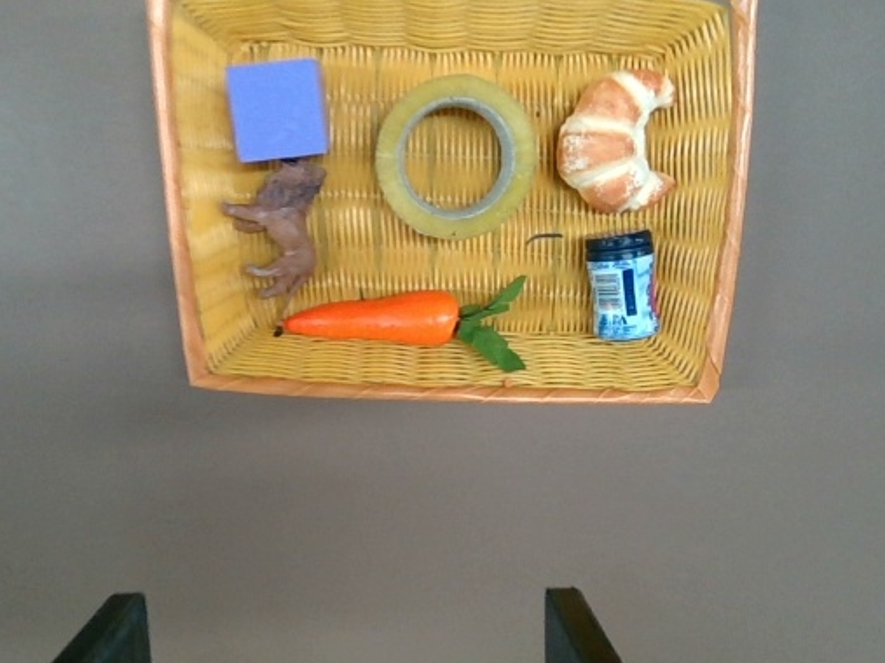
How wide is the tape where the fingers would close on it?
Around 11.2 centimeters, I'd say.
